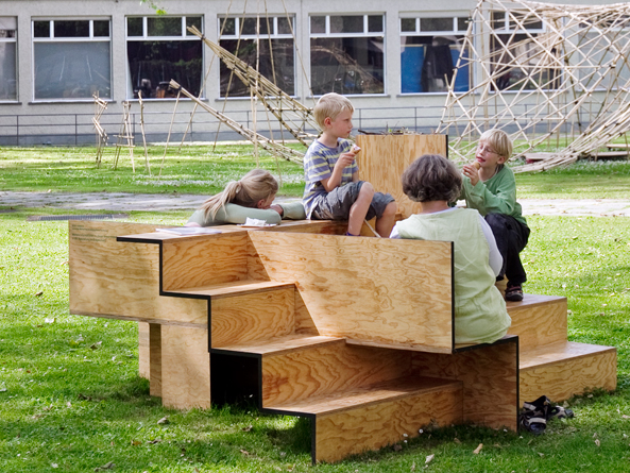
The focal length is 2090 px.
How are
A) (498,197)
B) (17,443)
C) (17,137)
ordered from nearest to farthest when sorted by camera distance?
(17,443), (498,197), (17,137)

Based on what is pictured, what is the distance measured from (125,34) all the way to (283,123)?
1511 inches

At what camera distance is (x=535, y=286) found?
640 inches

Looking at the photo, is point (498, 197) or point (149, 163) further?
point (149, 163)

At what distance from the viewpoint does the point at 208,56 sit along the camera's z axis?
69870mm

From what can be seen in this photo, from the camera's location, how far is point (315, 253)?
9790 mm

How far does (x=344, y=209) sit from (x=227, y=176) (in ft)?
84.7

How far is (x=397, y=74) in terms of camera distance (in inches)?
2836

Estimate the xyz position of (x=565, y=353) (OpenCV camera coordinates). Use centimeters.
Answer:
(130, 61, 1087)

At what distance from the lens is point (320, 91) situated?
71629 millimetres

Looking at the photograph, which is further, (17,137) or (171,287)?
(17,137)

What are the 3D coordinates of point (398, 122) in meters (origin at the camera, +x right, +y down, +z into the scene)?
(2.89, -3.92, 72.09)

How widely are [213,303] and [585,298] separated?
6763 mm

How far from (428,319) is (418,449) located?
579 millimetres

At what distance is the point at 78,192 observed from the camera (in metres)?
32.8

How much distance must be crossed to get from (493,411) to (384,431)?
74 cm

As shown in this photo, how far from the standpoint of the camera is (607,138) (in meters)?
35.1

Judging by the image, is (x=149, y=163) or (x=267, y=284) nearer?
(x=267, y=284)

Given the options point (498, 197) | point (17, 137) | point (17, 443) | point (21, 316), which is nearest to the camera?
point (17, 443)

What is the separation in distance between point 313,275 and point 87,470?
181cm

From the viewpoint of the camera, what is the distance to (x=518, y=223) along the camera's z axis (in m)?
11.4

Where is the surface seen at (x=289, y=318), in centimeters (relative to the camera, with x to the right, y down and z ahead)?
(-12, 39, 998)

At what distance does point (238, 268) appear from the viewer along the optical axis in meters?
10.4
